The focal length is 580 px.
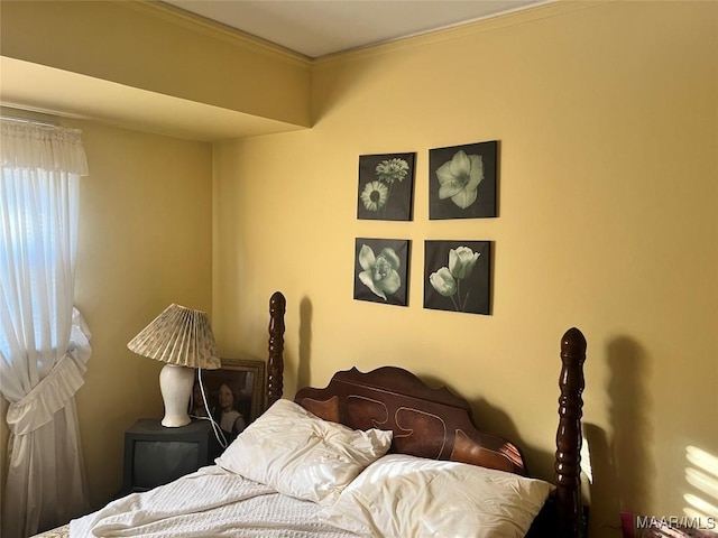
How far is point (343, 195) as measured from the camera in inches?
109

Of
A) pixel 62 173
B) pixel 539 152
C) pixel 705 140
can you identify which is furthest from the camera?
pixel 62 173

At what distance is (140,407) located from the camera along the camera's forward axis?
120 inches

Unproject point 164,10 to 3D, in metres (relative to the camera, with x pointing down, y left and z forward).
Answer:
(-0.97, 0.73, 2.19)

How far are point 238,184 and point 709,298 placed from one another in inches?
90.8

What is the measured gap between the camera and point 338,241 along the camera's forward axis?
281cm

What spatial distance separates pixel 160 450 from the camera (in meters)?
2.69

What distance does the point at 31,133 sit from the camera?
247cm

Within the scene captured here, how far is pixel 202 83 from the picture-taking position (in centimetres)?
236

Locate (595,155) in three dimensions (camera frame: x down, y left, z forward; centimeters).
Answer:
(-40, -84, 207)

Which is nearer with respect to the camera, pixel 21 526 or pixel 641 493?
pixel 641 493

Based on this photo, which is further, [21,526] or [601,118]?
[21,526]

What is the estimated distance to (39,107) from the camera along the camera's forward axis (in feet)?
8.13

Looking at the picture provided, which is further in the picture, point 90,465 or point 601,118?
point 90,465

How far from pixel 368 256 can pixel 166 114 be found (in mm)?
1098

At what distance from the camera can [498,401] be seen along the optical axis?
232cm

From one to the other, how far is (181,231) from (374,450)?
1.62 meters

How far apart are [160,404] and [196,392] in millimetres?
302

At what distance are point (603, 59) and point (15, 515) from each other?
117 inches

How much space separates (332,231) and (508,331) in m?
0.99

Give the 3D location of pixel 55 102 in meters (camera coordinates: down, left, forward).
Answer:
(-0.68, 1.25, 2.39)

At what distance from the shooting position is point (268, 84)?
8.77 ft

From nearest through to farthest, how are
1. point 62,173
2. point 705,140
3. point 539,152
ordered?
1. point 705,140
2. point 539,152
3. point 62,173
